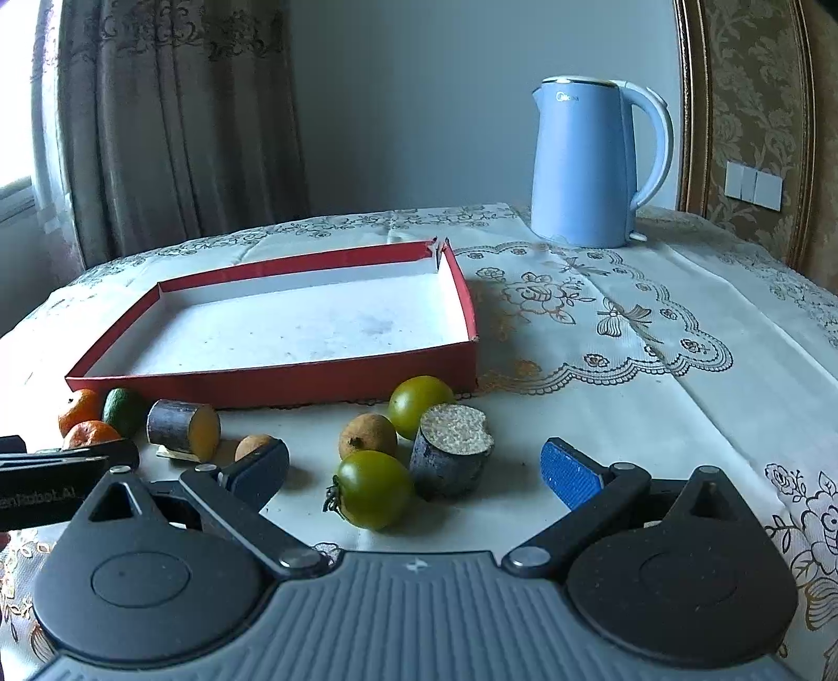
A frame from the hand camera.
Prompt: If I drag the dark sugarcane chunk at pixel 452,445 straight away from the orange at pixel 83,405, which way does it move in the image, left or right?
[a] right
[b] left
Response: a

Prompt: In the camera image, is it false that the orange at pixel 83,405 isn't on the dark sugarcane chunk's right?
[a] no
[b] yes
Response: a

